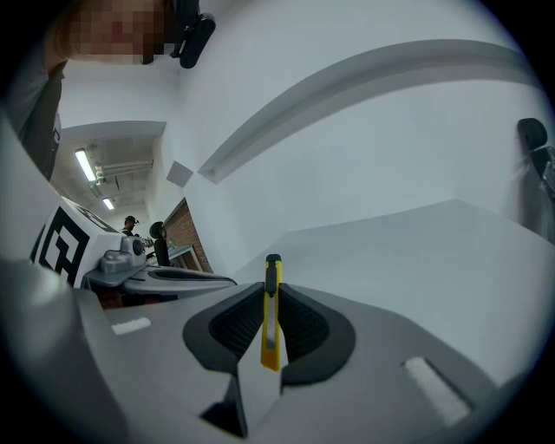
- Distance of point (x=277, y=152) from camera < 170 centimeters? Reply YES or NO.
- YES.
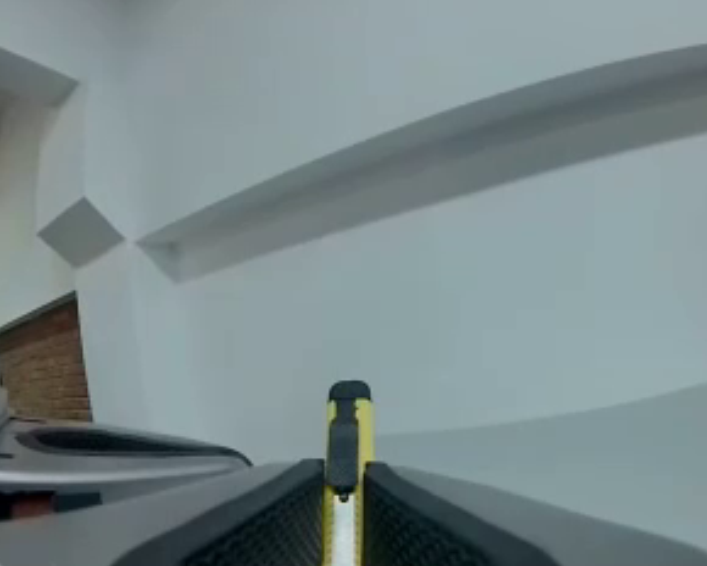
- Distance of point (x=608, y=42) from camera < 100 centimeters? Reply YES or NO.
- YES.
